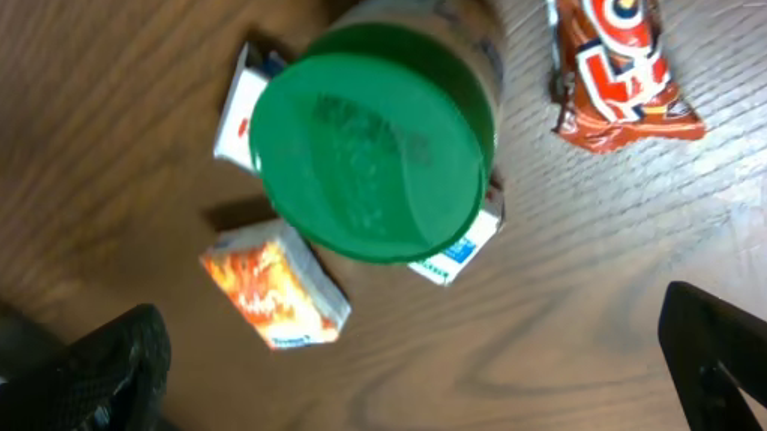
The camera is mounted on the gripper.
> In comparison to the orange carton at pixel (275, 284), how is the green-lidded jar at pixel (372, 138) placed relative to the camera: farther or closer? Return JSON.
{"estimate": "closer"}
> To end up at the green-lidded jar at pixel (372, 138), should the red snack wrapper at pixel (614, 18) be nudged left or right? Return JSON.
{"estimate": "left"}
> Going by the photo, to move the orange carton at pixel (275, 284) to where the red snack wrapper at pixel (614, 18) is, would you go right or left? Return JSON.
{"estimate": "right"}
> To place the orange carton at pixel (275, 284) at the red snack wrapper at pixel (614, 18), would a person move it down or up in the picture? Return JSON.
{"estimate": "up"}
> In which vertical direction, as seen in the image, should the gripper move to get closer to the green-lidded jar at pixel (372, 138)? Return JSON.
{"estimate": "up"}
